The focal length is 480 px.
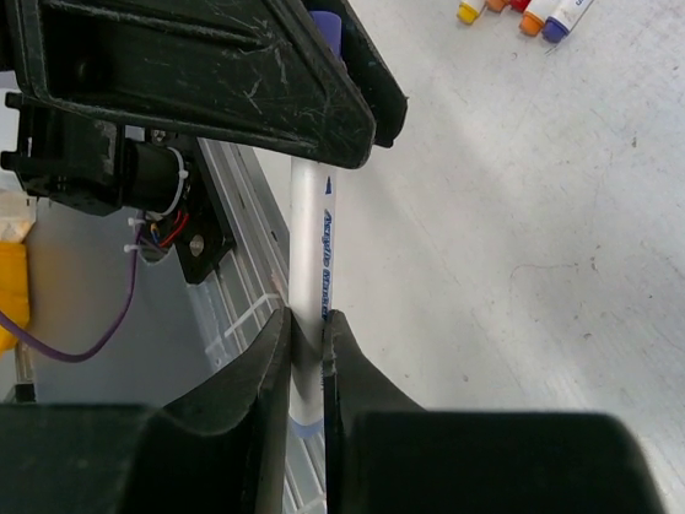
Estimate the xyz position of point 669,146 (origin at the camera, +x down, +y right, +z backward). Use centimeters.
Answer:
(-4.8, 14.2, -21.1)

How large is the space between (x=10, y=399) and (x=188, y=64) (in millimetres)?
793

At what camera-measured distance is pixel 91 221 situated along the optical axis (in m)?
0.627

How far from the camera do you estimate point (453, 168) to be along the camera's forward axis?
0.920 feet

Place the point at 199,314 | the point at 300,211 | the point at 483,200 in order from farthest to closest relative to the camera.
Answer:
1. the point at 199,314
2. the point at 483,200
3. the point at 300,211

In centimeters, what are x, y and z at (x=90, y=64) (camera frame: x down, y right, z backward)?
(-4.9, -6.4, -12.1)

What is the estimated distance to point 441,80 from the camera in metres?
0.293

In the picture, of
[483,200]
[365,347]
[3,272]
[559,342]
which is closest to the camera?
[559,342]

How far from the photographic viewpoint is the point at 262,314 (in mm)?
380

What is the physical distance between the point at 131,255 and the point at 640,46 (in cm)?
49.0

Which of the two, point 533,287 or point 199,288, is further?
point 199,288

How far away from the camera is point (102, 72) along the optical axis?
124mm

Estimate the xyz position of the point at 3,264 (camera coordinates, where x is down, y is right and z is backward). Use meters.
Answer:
(0.012, -0.546, -0.753)

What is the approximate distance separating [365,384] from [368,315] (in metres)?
0.221

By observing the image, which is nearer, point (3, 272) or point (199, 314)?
point (199, 314)

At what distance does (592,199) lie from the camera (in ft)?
0.751

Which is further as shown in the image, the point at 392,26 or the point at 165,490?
the point at 392,26

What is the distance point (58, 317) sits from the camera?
0.672 metres

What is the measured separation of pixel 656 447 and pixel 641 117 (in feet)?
0.473

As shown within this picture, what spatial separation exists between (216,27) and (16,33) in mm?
48

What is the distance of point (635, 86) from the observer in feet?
0.730

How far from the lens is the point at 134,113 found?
0.388 ft

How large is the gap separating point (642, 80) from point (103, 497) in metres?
0.261
